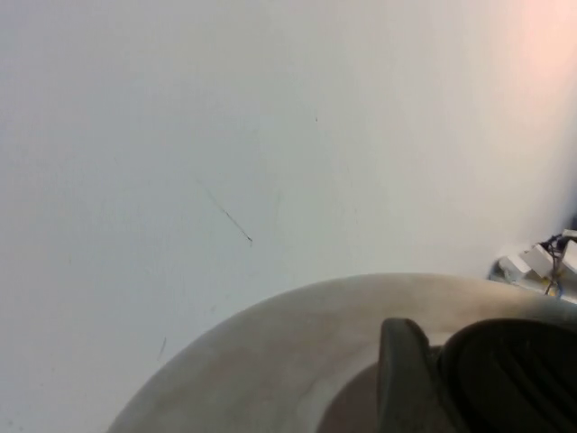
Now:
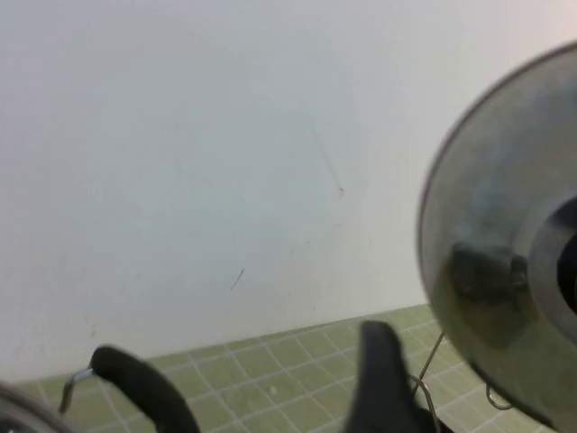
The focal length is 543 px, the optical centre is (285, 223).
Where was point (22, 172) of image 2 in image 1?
out of view
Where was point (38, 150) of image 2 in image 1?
out of view
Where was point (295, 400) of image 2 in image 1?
out of view
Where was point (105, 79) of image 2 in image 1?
out of view
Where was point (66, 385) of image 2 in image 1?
out of view
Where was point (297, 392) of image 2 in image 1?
out of view
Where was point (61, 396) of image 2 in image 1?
out of view
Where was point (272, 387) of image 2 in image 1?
out of view
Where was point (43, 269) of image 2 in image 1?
out of view
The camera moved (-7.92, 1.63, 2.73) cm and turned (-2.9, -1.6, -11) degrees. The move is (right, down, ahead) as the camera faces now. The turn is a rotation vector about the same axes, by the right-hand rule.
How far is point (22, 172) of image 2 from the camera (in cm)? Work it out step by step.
Match in image 1: out of view, so can't triangulate
Estimated depth ≈ 40.1 cm
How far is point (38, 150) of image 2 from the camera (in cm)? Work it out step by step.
Match in image 1: out of view, so can't triangulate
Estimated depth ≈ 40.0 cm
